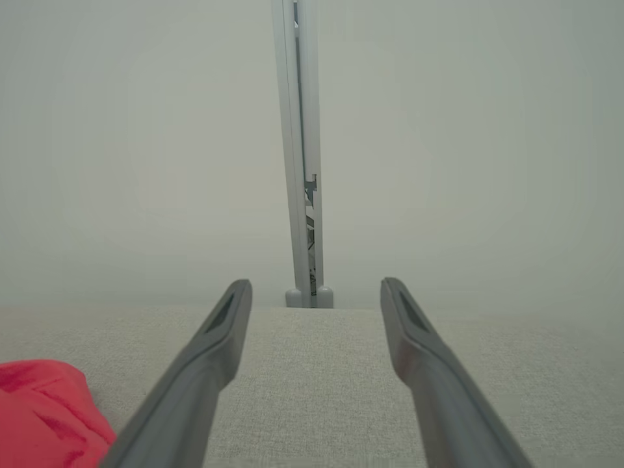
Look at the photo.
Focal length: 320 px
Do you think pixel [621, 429] or pixel [558, 272] is closer to the camera?
=> Pixel [621, 429].
Between pixel [279, 378] and pixel [435, 172], how much farther out is the latter?
=> About 33.0cm.
What is the range offset of pixel [110, 281] behind pixel [353, 411]?
=> About 52.2cm.
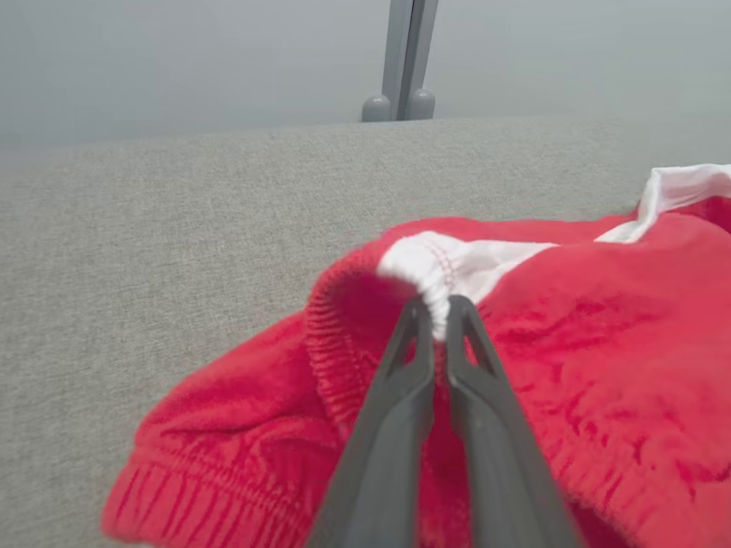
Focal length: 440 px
Do you think pixel [218, 35] or pixel [271, 175] is closer to the camera?
=> Pixel [271, 175].
Between pixel [333, 8] and pixel [664, 107], how much farther out is the latter?
=> About 27.1cm.
